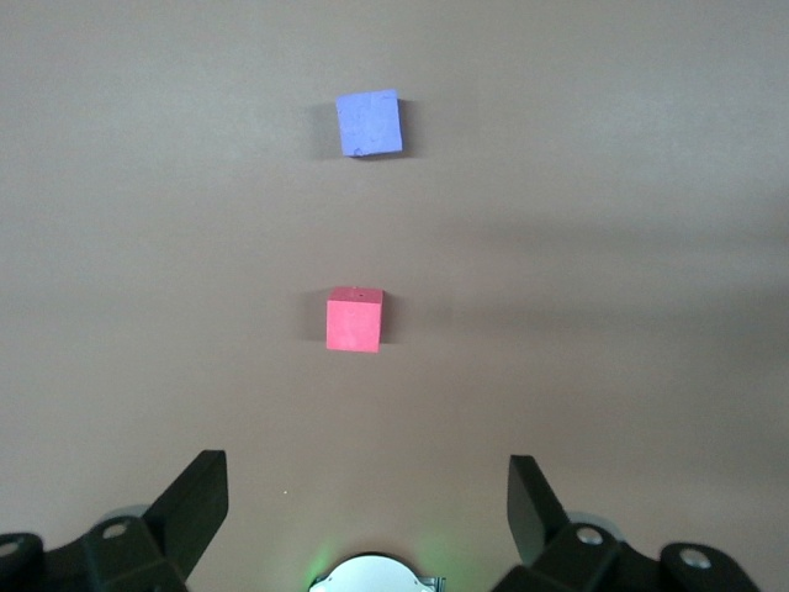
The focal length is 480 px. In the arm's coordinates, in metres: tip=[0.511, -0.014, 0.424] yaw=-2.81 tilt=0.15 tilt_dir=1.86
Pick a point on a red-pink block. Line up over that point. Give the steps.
Red-pink block: at (351, 307)
Where the gripper would land: (391, 270)
Gap right in the picture ≈ -0.045 m
Gap up in the picture ≈ -0.031 m
Picture right, in the arm's axes = (cos(yaw), sin(yaw)) = (cos(-2.81), sin(-2.81)) = (-0.946, -0.326)
Picture up, in the arm's axes = (-sin(yaw), cos(yaw)) = (0.326, -0.946)
Move = gap right × picture right + gap up × picture up = -0.045 × (-0.946, -0.326) + (-0.031) × (0.326, -0.946) = (0.032, 0.044) m
New position = tip + move = (0.511, -0.014) + (0.032, 0.044) = (0.543, 0.030) m
Length of the move = √(0.032² + 0.044²) = 0.054 m
Lined up to begin with (within 0.02 m)? 0.054 ≥ 0.02, so no
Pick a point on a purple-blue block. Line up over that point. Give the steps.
Purple-blue block: at (367, 116)
Where the gripper would land: (391, 270)
Gap right in the picture ≈ -0.020 m
Gap up in the picture ≈ 0.170 m
Picture right, in the arm's axes = (cos(yaw), sin(yaw)) = (cos(-2.81), sin(-2.81)) = (-0.946, -0.326)
Picture up, in the arm's axes = (-sin(yaw), cos(yaw)) = (0.326, -0.946)
Move = gap right × picture right + gap up × picture up = -0.020 × (-0.946, -0.326) + 0.170 × (0.326, -0.946) = (0.074, -0.154) m
New position = tip + move = (0.511, -0.014) + (0.074, -0.154) = (0.585, -0.168) m
Length of the move = √(0.074² + (-0.154)²) = 0.171 m
Lined up to begin with (within 0.02 m)? 0.171 ≥ 0.02, so no
